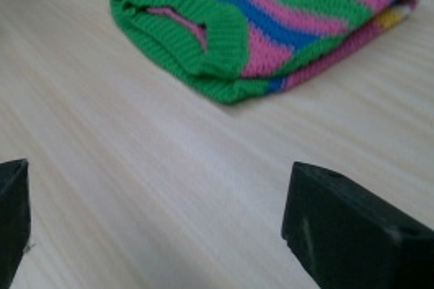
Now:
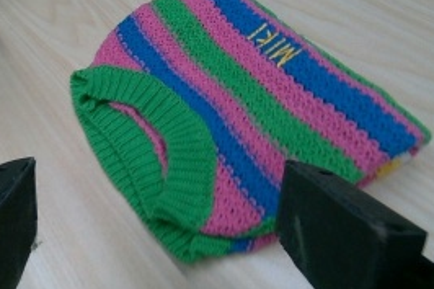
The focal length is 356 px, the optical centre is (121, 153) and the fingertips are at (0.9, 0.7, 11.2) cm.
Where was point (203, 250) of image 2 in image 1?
[245, 87]
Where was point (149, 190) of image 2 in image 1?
[191, 60]
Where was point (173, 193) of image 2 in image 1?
[215, 50]
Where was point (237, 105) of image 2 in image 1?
out of view
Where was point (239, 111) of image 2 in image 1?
out of view
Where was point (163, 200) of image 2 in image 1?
[207, 56]
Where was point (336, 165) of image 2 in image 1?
[350, 8]
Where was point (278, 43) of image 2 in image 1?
out of view
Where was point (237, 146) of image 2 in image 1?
[264, 15]
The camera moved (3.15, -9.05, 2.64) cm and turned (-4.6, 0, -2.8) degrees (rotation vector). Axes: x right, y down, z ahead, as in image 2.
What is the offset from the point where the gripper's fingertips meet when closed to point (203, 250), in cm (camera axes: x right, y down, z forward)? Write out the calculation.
Same point in image 1: (245, 87)
Lens distortion: small
Corrected for the turn = (245, 87) rotated by (4.6, 0, 2.8) degrees = (251, 63)
Shift in y = 63 - 250 = -187 px
Pixels from centre = 63 - 153 = -90 px
Depth = (focal length * move down - pixels from centre * move ahead) / shift = (356 * (-9.05) - (-90) * 2.64) / (-187) = (-3221.8 - (-237.6)) / (-187) = -2984.2 / (-187) = 16.0 cm
Right of the camera = (x - centre x) * depth / focal length = (203 - 121) * 16.0 / 356 = 3.7 cm
Down from the camera = (y - centre y) * depth / focal length = (250 - 153) * 16.0 / 356 = 4.4 cm
Offset = (right, down, depth) - fingertips = (3.7, 4.4, 16.0) - (0.9, 0.7, 11.2) = (2.8, 3.7, 4.8) cm
Would closing now pinch that exact spot? no
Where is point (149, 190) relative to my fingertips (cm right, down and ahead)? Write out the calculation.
Same point in image 1: (191, 60)
Lens distortion: small
Corrected for the turn = (191, 60) rotated by (4.6, 0, 2.8) degrees = (198, 32)
Shift in y = 32 - 190 = -158 px
Pixels from centre = 32 - 153 = -121 px
Depth = (focal length * move down - pixels from centre * move ahead) / shift = (356 * (-9.05) - (-121) * 2.64) / (-158) = (-3221.8 - (-319.44)) / (-158) = -2902.36 / (-158) = 18.4 cm
Right of the camera = (x - centre x) * depth / focal length = (149 - 121) * 18.4 / 356 = 1.4 cm
Down from the camera = (y - centre y) * depth / focal length = (190 - 153) * 18.4 / 356 = 1.9 cm
Offset = (right, down, depth) - fingertips = (1.4, 1.9, 18.4) - (0.9, 0.7, 11.2) = (0.5, 1.2, 7.2) cm
Would closing now pinch that exact spot? no
